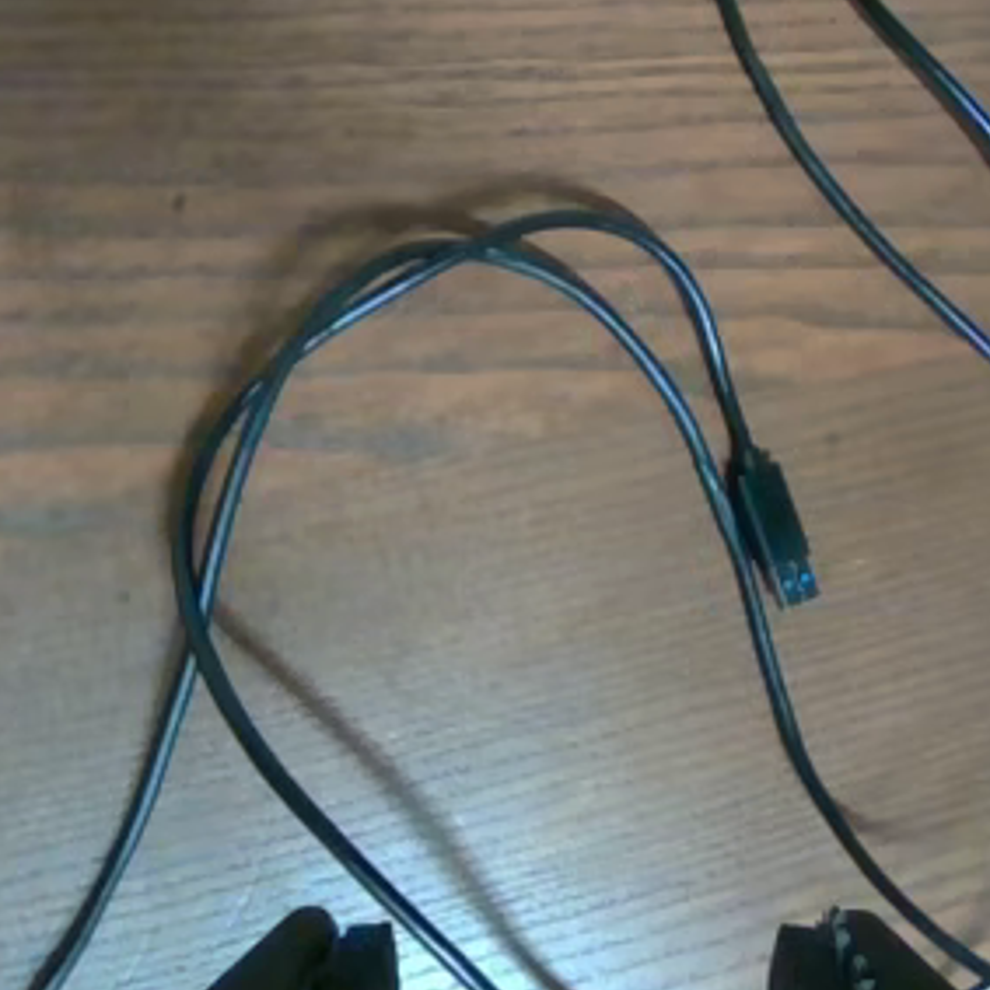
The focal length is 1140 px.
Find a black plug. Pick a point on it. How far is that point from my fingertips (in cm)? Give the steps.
Where the fingertips would meet: at (575, 977), depth ≈ 9.5 cm
Black plug: at (760, 484), depth ≈ 31.0 cm
Ahead = object depth - fingertip depth = 31.0 - 9.5 = 21.5 cm
Right of the fingertips ≈ 4.8 cm
Down from the fingertips ≈ -5.8 cm
Total distance = sqrt(ahead^2 + right^2 + down^2) = sqrt(21.5^2 + 4.8^2 + (-5.8)^2) = 22.8 cm
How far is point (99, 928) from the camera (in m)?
0.27
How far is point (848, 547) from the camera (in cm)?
32.6
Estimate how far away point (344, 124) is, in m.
0.28
